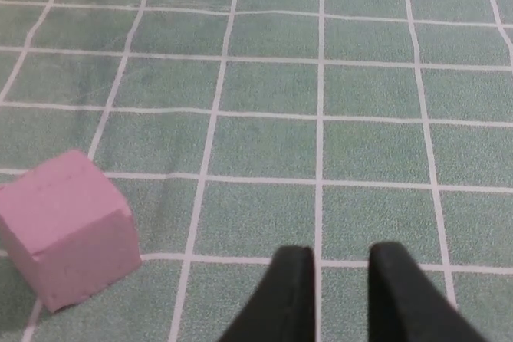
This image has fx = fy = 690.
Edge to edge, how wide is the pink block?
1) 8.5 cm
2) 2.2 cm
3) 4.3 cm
3
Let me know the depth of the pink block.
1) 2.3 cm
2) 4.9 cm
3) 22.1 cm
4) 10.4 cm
3
